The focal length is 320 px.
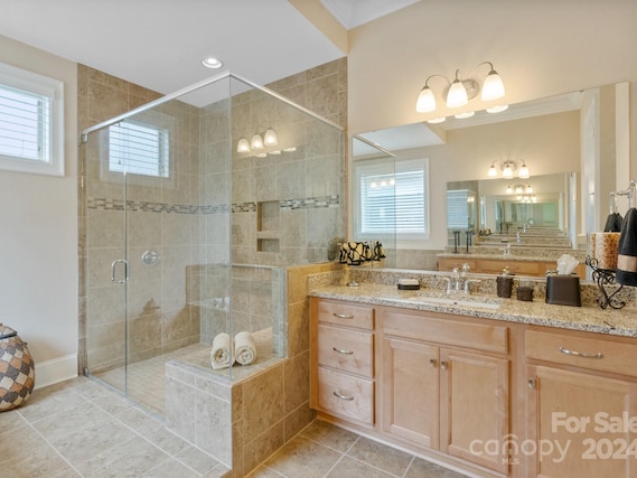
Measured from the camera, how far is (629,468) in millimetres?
1307

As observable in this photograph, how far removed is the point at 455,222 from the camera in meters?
2.20

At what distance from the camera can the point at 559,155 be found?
1.90 m

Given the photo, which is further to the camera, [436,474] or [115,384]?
[115,384]

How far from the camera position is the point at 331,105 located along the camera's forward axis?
271 cm

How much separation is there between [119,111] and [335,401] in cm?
312

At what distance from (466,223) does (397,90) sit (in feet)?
3.66

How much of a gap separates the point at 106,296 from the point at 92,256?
36cm

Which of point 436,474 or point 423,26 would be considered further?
point 423,26

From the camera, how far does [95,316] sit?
2694 millimetres

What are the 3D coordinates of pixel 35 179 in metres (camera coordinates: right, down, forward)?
(-2.19, -0.46, 2.37)

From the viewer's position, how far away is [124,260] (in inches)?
106

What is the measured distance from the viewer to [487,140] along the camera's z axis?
2.11 metres

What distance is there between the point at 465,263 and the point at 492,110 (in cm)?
101

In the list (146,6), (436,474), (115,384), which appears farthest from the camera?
(115,384)

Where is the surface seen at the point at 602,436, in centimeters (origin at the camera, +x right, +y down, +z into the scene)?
(117, 82, 134)

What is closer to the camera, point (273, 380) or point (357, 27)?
point (273, 380)

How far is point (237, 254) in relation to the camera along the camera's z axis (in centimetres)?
250

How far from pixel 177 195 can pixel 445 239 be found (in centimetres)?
229

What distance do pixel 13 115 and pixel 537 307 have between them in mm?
3692

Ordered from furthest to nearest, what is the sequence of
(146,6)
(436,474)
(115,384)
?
(115,384) > (146,6) > (436,474)

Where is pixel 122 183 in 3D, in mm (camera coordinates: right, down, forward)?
(-1705, -487, 2686)

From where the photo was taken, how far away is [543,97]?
1.91 metres
